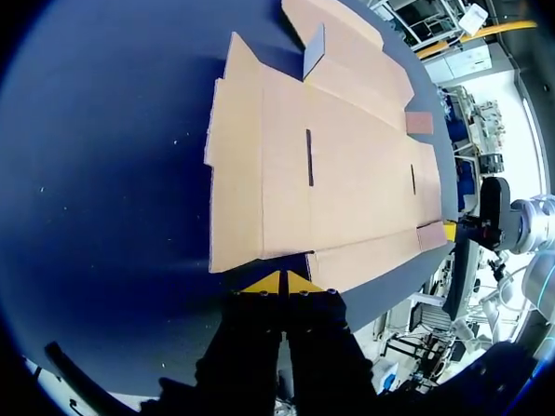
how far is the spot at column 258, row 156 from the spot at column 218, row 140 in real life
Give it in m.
0.040 metres

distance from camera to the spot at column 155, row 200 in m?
0.091 metres

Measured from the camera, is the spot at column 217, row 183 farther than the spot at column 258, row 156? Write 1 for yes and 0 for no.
0

